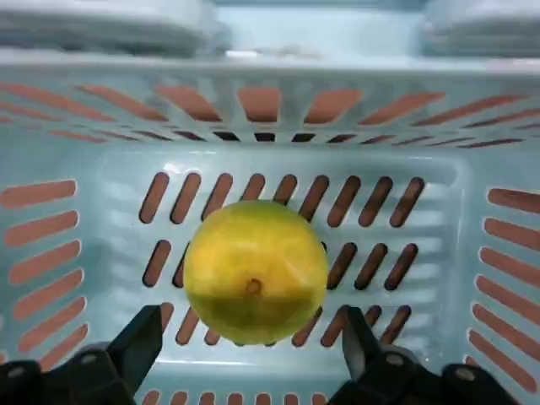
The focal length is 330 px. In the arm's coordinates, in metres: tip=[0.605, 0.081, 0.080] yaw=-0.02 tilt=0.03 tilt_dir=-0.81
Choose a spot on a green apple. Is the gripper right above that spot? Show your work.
Green apple: pixel (256, 272)
Where the gripper would land: (255, 301)
Error right in the image ≈ 0.001 m
Error up in the image ≈ 0.015 m
Image right, in the arm's axes = (cos(yaw), sin(yaw)) = (cos(-0.02), sin(-0.02)) = (1.000, -0.020)
Image up, in the arm's axes = (-sin(yaw), cos(yaw)) = (0.020, 1.000)
Move = error right * image right + error up * image up = 0.001 * (1.000, -0.020) + 0.015 * (0.020, 1.000) = (0.001, 0.015) m
New position = tip + move = (0.605, 0.081) + (0.001, 0.015) = (0.606, 0.096) m
Length of the move = sqrt(0.001^2 + 0.015^2) = 0.015 m
Lined up (within 0.02 m)? 0.015 < 0.02, so yes
